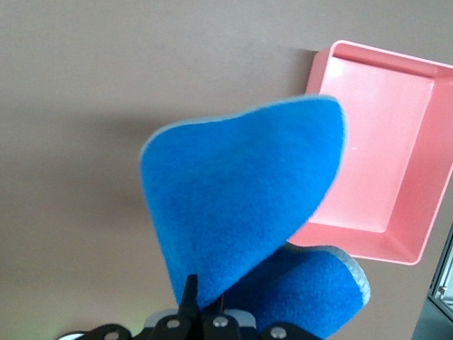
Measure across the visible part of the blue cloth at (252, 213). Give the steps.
Physical span ≈ 10.2 cm
Endpoints: (236, 114), (269, 316)
Span in the image = √((269 − 236)² + (316 − 114)²) = 205 px
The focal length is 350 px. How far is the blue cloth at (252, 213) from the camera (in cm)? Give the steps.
Depth = focal length × physical span / span in the image = 350 × 10.2 / 205 = 17.4 cm
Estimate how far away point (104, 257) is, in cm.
65.1
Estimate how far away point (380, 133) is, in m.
0.627
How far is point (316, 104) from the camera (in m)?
0.190
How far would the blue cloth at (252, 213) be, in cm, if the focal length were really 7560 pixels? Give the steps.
Depth = focal length × physical span / span in the image = 7560 × 10.2 / 205 = 376.2 cm
